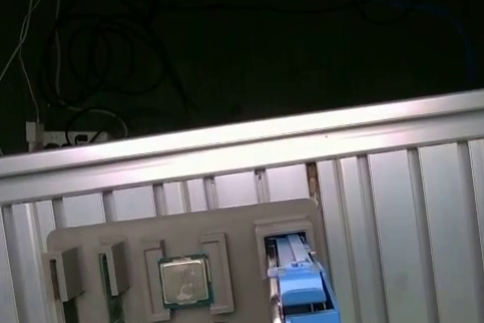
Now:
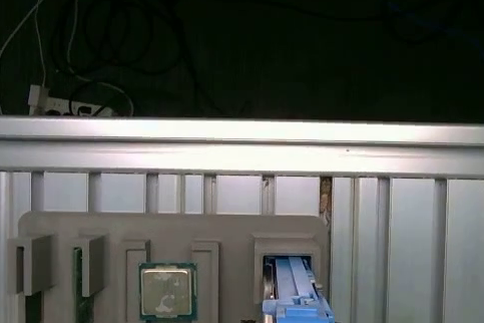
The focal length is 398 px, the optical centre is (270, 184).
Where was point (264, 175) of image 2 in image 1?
[255, 169]
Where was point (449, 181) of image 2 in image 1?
[420, 149]
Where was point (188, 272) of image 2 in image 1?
[202, 261]
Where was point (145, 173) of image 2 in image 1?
[151, 184]
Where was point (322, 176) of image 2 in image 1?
[307, 162]
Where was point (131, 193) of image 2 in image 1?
[141, 202]
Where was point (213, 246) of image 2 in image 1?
[220, 236]
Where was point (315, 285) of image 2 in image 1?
[310, 253]
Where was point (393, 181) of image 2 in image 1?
[370, 156]
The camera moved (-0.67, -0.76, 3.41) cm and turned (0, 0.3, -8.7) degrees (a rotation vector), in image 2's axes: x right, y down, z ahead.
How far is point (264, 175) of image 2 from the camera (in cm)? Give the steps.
Same point in image 1: (255, 169)
Lens distortion: small
With the camera's turn undone = (255, 169) rotated by (0, -0.3, 8.7) degrees = (255, 167)
Parallax in x = 255 - 264 = -9 px, too small to triangulate
Depth by eye ≈ 27.5 cm
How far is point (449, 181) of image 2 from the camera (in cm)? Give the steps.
Same point in image 1: (420, 149)
Lens distortion: small
With the camera's turn undone = (420, 149) rotated by (0, -0.3, 8.7) degrees = (421, 172)
Parallax in x = 421 - 449 = -28 px
Pixels from centre = 421 - 270 = 151 px
Depth = (focal length · move right - pixels from centre · move ahead) / parallax = (398 · (-0.67) - 151 · 3.41) / (-28) = (-266.66 - 514.91) / (-28) = -781.57 / (-28) = 27.9 cm
